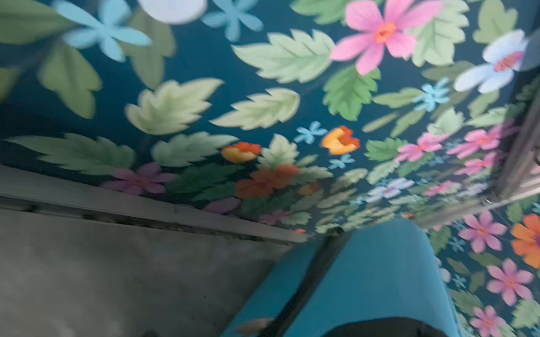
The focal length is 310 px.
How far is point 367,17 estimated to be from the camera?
19.5 cm

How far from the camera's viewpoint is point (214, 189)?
358 millimetres

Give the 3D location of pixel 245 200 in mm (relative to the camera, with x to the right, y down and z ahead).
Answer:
(-30, 39, 404)

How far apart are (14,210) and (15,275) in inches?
1.55

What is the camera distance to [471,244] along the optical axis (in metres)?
0.746

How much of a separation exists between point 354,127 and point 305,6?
0.522 feet

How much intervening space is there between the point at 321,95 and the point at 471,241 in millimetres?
724

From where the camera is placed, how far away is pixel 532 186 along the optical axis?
687 millimetres

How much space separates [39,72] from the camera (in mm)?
178

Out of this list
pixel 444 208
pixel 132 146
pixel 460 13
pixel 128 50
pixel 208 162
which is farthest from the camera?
pixel 444 208

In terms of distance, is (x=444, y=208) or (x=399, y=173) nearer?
(x=399, y=173)

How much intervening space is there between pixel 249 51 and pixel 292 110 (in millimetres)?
76

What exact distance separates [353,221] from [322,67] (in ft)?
1.572

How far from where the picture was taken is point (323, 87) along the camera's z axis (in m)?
0.246

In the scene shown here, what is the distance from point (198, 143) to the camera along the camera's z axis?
273 millimetres

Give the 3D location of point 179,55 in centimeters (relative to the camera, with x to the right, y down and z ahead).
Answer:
(-5.2, -6.2, 19.0)

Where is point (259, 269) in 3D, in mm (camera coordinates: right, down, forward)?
(-13, 130, 424)

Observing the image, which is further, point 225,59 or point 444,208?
point 444,208

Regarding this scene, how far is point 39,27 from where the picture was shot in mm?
157

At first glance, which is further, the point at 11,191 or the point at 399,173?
the point at 399,173

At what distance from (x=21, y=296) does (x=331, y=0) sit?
9.78 inches

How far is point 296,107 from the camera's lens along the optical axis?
0.856ft

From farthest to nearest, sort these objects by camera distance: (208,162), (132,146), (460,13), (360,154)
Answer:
(360,154)
(208,162)
(132,146)
(460,13)
